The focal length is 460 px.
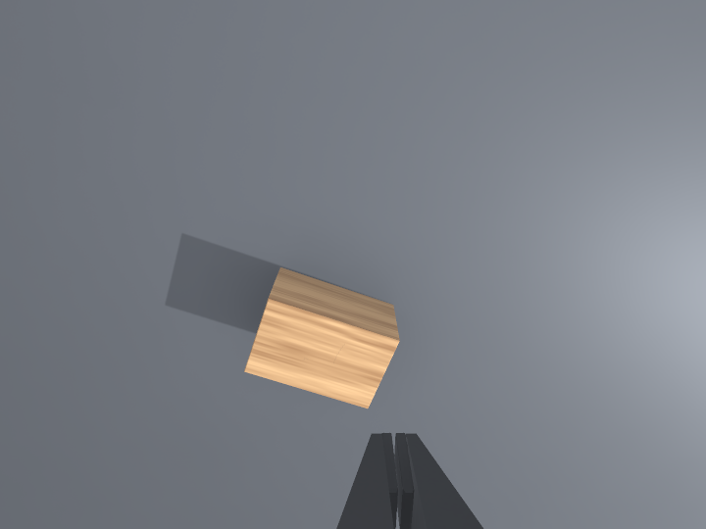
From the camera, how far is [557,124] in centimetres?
19.5

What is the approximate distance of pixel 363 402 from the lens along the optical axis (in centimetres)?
20.7

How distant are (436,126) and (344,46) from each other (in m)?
0.050

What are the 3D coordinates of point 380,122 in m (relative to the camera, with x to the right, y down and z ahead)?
(0.012, -0.061, 0.195)

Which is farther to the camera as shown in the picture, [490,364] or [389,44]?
[490,364]

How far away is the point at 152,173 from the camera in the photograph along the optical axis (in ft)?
0.666

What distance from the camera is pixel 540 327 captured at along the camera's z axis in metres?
0.232

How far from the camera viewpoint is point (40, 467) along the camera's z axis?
10.56 inches

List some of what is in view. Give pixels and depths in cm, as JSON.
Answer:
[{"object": "block", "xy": [324, 339], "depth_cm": 19.5}]

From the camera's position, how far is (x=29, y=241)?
0.706 ft

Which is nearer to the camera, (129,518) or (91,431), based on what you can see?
(91,431)

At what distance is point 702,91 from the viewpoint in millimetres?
190

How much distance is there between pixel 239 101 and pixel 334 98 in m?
0.040

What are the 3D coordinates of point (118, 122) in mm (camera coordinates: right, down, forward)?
(-101, -61, 195)

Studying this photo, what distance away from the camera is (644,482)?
0.271m

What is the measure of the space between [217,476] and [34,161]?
0.638 feet

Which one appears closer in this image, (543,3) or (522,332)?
(543,3)

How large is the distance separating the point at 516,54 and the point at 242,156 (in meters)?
0.122
